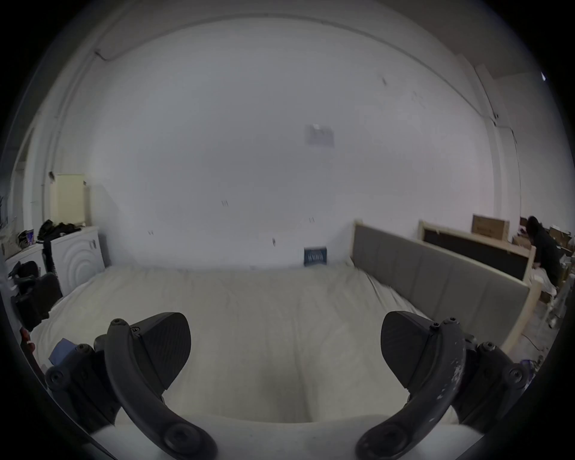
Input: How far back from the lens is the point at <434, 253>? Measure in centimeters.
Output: 48.9 cm
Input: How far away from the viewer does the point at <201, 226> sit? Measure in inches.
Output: 43.4 in
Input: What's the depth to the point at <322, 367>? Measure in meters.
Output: 0.388 m
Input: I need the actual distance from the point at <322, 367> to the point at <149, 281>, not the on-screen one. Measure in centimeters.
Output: 105.5 cm
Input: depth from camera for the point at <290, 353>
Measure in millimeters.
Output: 447 mm
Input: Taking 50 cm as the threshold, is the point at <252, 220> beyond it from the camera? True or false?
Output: true
